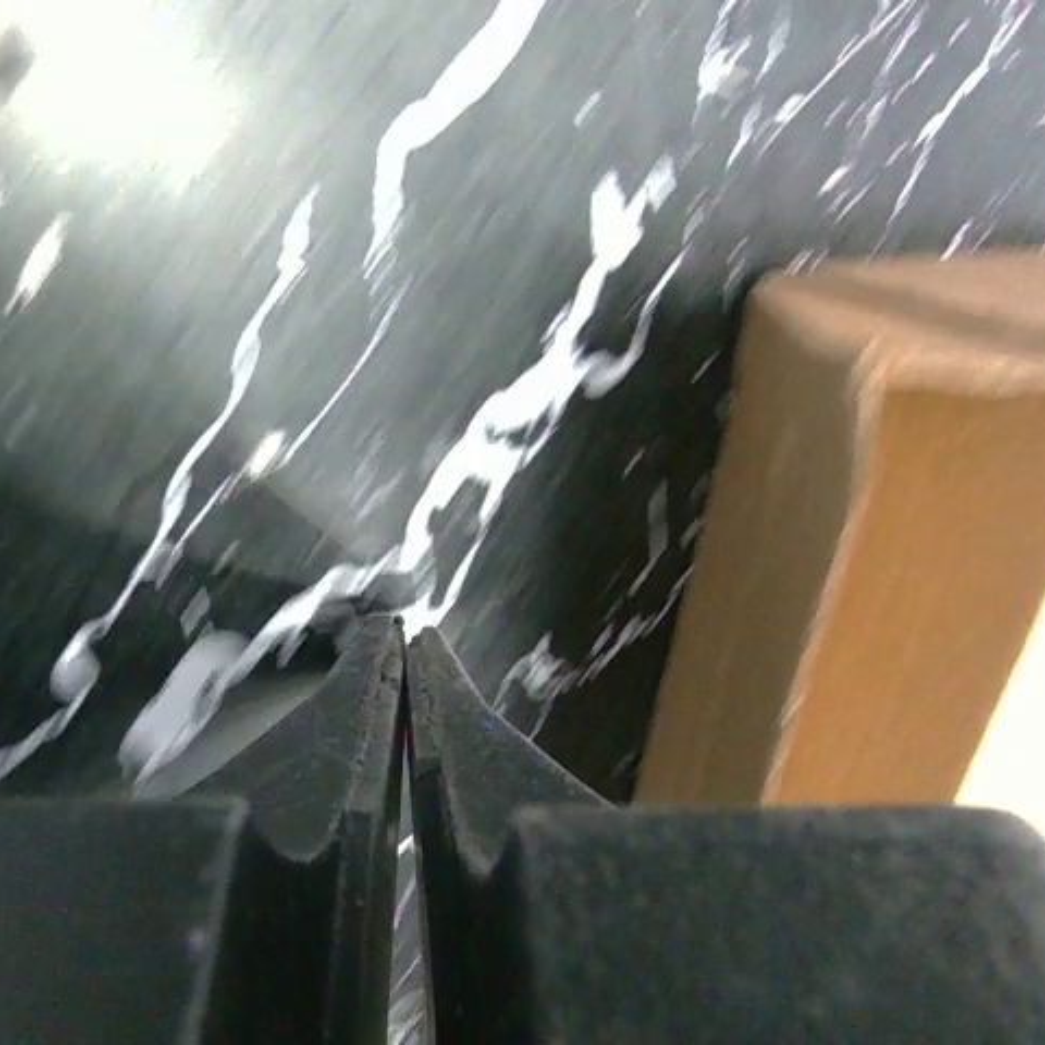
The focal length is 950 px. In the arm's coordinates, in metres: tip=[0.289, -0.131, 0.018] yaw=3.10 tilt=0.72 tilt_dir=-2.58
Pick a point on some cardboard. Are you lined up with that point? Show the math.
Cardboard: at (1039, 429)
Where the gripper would land, going straight down: (386, 632)
Offset right in the picture ≈ 0.080 m
Offset up in the picture ≈ 0.034 m
Picture right, in the arm's axes = (cos(yaw), sin(yaw)) = (cos(3.10), sin(3.10)) = (-0.999, 0.042)
Picture up, in the arm's axes = (-sin(yaw), cos(yaw)) = (-0.042, -0.999)
Move = offset right · picture right + offset up · picture up = 0.080 · (-0.999, 0.042) + 0.034 · (-0.042, -0.999) = (-0.081, -0.031) m
New position = tip + move = (0.289, -0.131) + (-0.081, -0.031) = (0.208, -0.162) m
Length of the move = √((-0.081)² + (-0.031)²) = 0.087 m
Lined up (within 0.02 m)? 0.087 ≥ 0.02, so no
